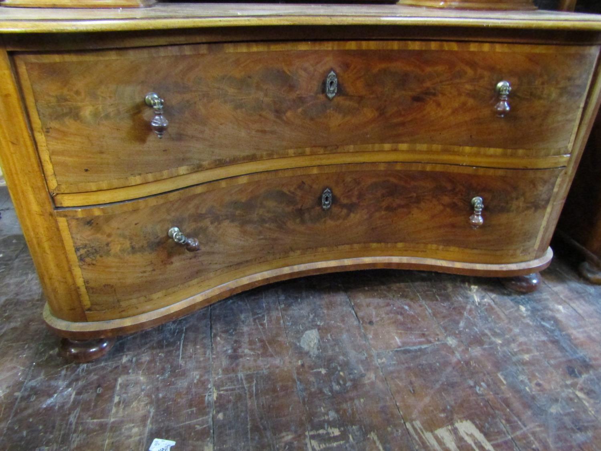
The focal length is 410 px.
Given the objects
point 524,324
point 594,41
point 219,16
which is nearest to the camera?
point 219,16

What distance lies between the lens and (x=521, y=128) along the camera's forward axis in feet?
3.00

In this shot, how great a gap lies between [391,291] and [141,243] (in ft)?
2.24

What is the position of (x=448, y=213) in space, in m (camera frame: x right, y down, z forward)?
(0.36, -0.03, 1.02)

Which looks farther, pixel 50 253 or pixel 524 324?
pixel 524 324

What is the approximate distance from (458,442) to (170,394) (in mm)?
581

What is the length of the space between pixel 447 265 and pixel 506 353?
247 millimetres

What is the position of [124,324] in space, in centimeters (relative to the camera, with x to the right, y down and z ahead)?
(-37, 21, 87)

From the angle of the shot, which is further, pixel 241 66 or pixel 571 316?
pixel 571 316

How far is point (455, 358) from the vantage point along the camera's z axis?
95cm

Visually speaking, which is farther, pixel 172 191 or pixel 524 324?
pixel 524 324

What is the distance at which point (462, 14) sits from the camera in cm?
84

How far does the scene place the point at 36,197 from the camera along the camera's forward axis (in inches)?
28.1

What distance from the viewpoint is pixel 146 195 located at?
779 millimetres

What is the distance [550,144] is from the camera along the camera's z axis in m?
0.94

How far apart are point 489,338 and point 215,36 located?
35.7 inches

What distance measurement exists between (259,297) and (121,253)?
1.41 ft

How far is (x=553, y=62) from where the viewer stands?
2.79ft

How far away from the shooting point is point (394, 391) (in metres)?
0.87

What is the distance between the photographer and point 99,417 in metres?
0.81

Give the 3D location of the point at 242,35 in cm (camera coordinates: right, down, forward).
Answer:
(-10, -34, 73)

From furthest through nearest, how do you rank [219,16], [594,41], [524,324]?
[524,324], [594,41], [219,16]

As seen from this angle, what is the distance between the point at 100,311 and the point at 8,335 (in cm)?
32
